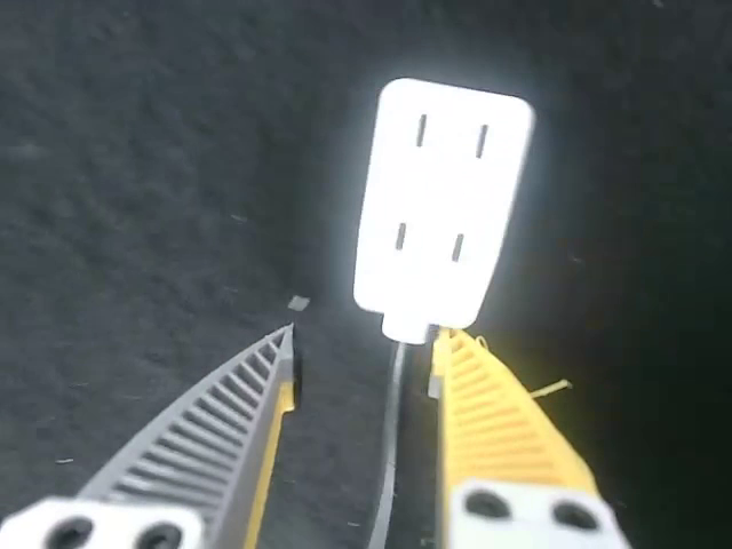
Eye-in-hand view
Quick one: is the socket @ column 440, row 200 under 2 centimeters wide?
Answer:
no
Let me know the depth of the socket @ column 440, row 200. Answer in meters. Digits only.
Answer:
0.111
